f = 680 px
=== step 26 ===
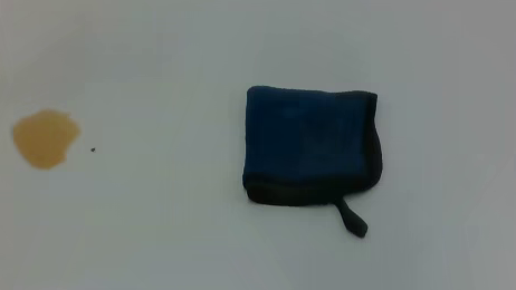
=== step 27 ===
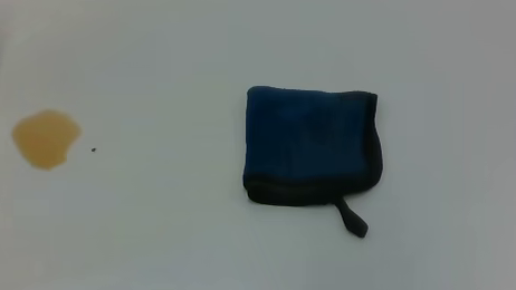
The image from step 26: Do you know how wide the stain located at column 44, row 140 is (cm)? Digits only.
5.6
